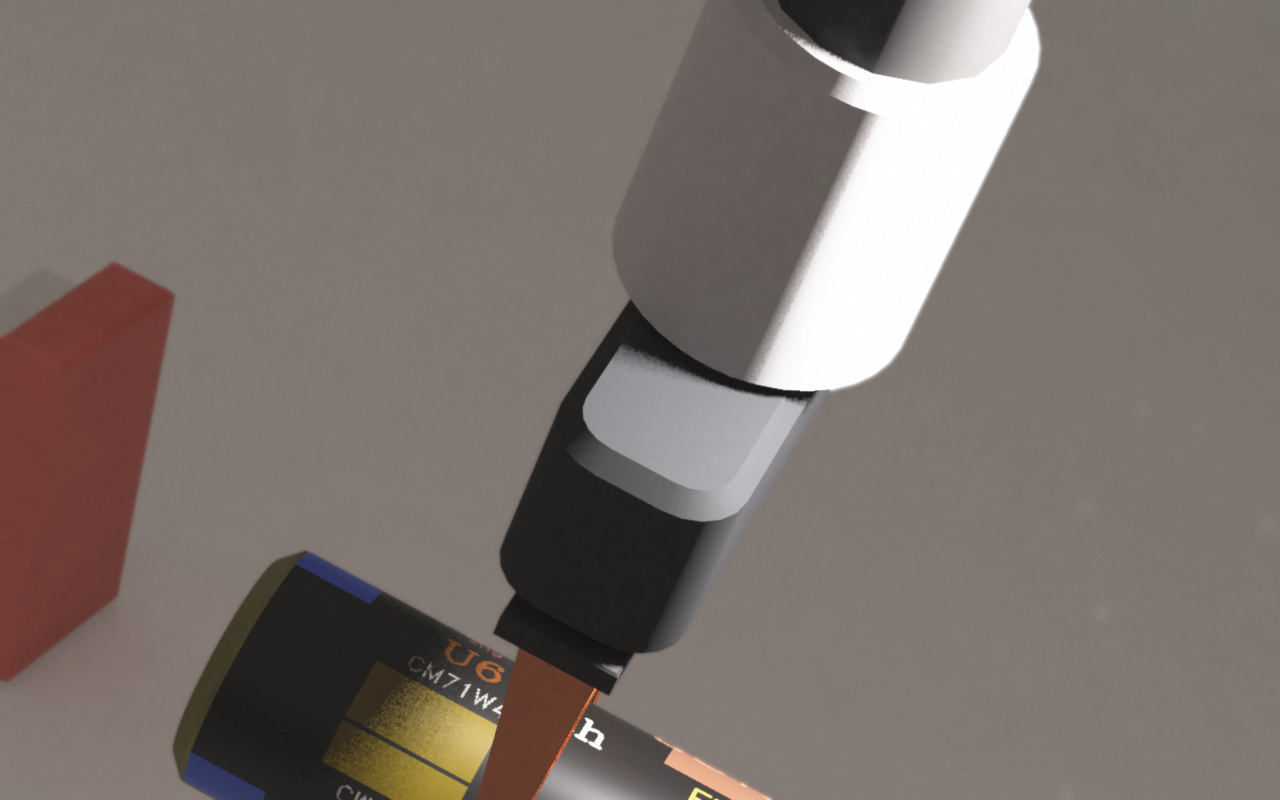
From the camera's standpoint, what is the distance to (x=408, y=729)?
0.88 meters

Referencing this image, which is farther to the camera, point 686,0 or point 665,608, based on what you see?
point 686,0

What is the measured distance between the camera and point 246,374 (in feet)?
8.58

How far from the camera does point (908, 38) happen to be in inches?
28.71

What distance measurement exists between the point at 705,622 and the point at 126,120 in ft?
1.81

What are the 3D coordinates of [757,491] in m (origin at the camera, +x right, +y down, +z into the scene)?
(0.020, 0.016, 0.782)

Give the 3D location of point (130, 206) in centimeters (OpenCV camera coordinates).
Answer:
(-31.0, -11.8, 273.3)

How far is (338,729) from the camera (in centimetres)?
88.2

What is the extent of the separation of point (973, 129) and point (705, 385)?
0.232 ft

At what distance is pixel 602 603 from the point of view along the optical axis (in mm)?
778

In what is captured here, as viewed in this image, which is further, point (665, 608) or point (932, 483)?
point (932, 483)

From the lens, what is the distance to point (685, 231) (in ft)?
2.51

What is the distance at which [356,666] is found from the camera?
885 mm

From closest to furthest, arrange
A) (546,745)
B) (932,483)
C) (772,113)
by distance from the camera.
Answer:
(772,113) → (546,745) → (932,483)

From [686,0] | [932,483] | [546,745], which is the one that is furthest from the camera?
[686,0]

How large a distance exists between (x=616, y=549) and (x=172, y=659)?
164.3 cm

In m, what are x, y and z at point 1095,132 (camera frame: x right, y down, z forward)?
(0.311, -0.182, 3.062)

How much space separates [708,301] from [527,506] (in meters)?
0.05

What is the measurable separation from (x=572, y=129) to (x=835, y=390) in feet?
0.97

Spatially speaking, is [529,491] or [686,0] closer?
[529,491]

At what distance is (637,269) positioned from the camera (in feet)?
2.56

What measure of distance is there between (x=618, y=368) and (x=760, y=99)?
6.0cm

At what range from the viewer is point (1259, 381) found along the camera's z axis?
9.348 ft
